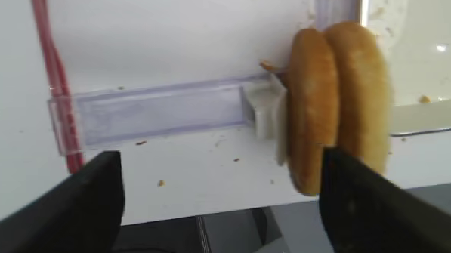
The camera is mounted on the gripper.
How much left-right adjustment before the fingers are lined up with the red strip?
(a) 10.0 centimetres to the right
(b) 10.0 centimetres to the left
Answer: b
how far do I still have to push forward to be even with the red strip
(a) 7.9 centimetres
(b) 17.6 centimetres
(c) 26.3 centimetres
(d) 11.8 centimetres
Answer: d
